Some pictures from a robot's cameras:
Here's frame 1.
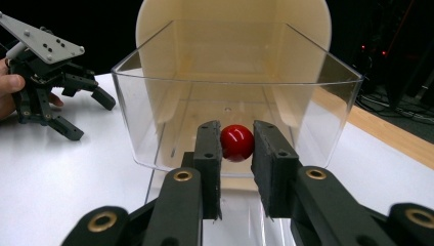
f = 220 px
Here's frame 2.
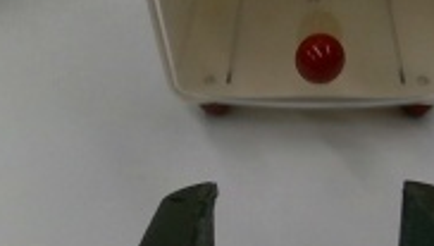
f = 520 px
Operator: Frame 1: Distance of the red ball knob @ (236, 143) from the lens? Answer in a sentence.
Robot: The red ball knob @ (236, 143) appears at a camera distance of 0.103 m.
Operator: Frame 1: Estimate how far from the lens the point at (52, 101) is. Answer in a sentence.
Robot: The image puts the point at (52, 101) at a depth of 0.374 m.
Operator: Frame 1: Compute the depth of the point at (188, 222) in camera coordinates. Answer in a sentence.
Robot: The point at (188, 222) has a depth from the camera of 0.051 m.
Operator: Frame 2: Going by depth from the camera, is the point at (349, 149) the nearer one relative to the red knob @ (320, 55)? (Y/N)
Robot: N
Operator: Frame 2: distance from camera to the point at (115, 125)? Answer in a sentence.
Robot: Seen from the camera, the point at (115, 125) lies at a depth of 0.253 m.
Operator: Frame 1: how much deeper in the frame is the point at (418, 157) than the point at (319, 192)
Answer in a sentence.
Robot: The point at (418, 157) is more remote from the camera than the point at (319, 192) by 0.277 m.
